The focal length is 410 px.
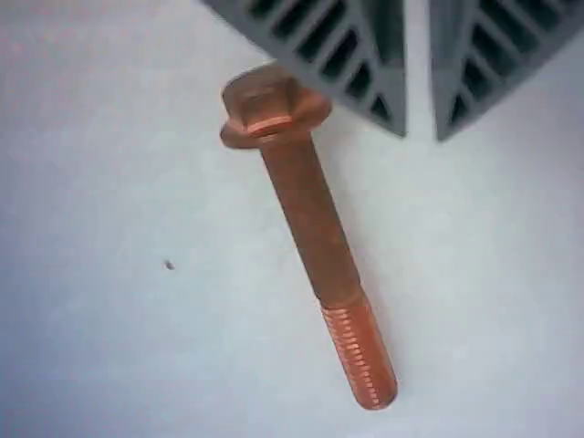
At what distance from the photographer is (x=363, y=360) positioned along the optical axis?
0.151m

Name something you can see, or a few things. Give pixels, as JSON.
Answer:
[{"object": "bolt", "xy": [305, 228]}]
